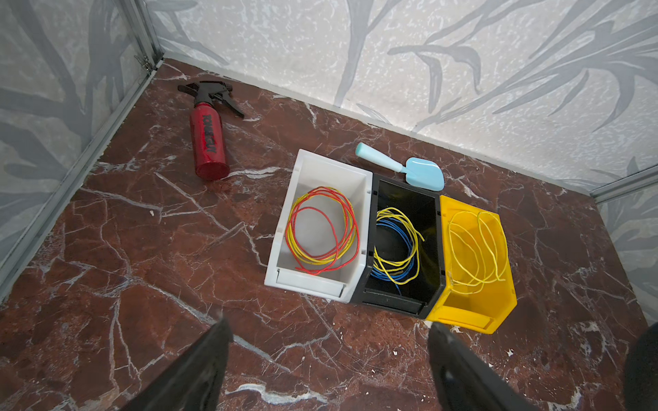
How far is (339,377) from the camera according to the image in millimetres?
312

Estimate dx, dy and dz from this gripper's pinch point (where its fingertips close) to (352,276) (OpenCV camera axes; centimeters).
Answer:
(3.3, 3.9, 21.5)

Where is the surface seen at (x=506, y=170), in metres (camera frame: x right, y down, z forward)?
(0.457, -0.081, 0.589)

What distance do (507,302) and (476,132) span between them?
1.258ft

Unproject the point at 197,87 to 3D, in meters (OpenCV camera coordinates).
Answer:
(-0.228, -0.192, 0.403)

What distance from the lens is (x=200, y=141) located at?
34.5cm

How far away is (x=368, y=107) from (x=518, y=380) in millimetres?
553

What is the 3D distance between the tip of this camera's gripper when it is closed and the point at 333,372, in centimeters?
27.2

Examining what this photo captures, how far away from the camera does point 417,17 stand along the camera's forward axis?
38.3 cm

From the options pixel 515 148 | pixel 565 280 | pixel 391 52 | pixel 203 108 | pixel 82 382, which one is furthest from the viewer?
pixel 515 148

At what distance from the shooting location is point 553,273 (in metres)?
0.494

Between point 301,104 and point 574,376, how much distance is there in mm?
695

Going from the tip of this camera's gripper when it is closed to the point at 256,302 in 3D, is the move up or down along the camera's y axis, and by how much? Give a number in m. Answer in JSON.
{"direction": "down", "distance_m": 0.076}

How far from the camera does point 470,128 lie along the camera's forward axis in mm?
556

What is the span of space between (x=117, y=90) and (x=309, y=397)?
0.580m

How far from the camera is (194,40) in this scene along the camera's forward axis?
1.484 ft

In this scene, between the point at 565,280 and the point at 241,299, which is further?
the point at 565,280

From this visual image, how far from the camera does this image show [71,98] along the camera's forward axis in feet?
1.143

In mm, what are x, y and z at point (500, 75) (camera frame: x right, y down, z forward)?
(334, -235, 446)

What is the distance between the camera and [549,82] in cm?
44.8

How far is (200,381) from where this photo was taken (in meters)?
0.077

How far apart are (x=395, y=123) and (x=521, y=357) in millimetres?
493

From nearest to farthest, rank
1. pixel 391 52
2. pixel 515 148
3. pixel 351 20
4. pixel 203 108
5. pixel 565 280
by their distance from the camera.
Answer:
1. pixel 203 108
2. pixel 351 20
3. pixel 391 52
4. pixel 565 280
5. pixel 515 148

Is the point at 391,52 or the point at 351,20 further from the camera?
the point at 391,52

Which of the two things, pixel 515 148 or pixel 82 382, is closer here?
pixel 82 382

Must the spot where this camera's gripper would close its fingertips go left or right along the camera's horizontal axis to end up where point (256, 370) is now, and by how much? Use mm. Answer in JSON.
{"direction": "left", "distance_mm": 90}

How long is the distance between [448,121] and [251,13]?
1.514 feet
